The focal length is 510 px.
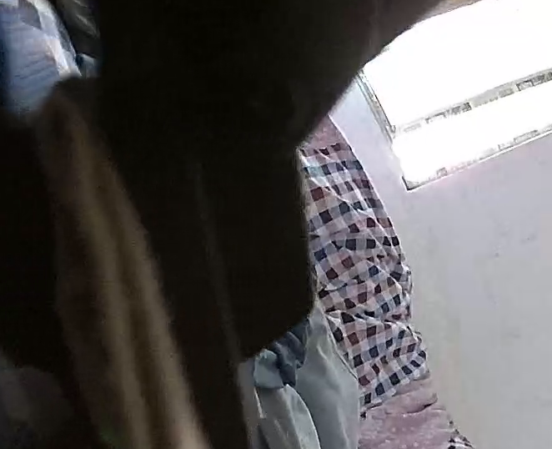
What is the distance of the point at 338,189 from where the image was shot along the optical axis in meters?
1.098

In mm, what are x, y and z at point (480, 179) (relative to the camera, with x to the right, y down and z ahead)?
(652, -157, 1530)

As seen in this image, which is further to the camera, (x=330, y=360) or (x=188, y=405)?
(x=330, y=360)

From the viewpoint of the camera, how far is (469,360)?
1.476 m

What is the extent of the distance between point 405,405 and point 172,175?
1132 millimetres

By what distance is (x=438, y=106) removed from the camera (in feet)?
5.419

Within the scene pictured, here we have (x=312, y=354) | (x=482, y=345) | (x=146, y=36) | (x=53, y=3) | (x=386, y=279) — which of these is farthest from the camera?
(x=482, y=345)

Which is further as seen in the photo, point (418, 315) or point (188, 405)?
point (418, 315)

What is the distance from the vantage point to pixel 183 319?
0.196 feet

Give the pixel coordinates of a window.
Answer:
(513, 94)

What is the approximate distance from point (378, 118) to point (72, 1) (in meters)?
1.306

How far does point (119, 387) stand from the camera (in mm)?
58

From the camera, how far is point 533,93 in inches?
64.77

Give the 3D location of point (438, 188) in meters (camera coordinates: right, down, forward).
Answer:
(0.504, -0.121, 1.532)

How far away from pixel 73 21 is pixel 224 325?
0.369 m

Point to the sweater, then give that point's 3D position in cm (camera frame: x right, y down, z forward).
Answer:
(153,388), at (-1.4, 2.0, 5.9)

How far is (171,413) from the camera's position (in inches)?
2.38

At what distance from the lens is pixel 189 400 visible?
0.205 feet

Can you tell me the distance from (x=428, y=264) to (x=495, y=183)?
1.143 feet
